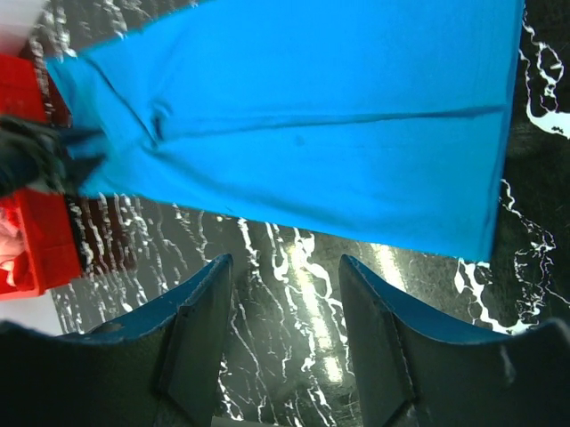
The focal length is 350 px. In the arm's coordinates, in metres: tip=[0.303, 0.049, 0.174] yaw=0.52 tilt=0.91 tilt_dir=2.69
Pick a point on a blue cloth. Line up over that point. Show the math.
Blue cloth: pixel (347, 119)
Spot straight below the gripper: (406, 213)
Gap right in the picture: about -0.051 m
Gap up in the picture: about 0.078 m
Picture right, in the arm's axes = (cos(yaw), sin(yaw)) = (cos(0.52), sin(0.52)) = (0.868, 0.497)
Picture up, in the arm's axes = (-sin(yaw), cos(yaw)) = (-0.497, 0.868)
Move = gap right * picture right + gap up * picture up = -0.051 * (0.868, 0.497) + 0.078 * (-0.497, 0.868) = (-0.083, 0.042) m
Goal = tip + move = (0.303, 0.049) + (-0.083, 0.042) = (0.220, 0.091) m
Distance to move = sqrt((-0.083)^2 + 0.042^2) = 0.093 m
Lined up already (within 0.02 m)? 0.093 >= 0.02, so no
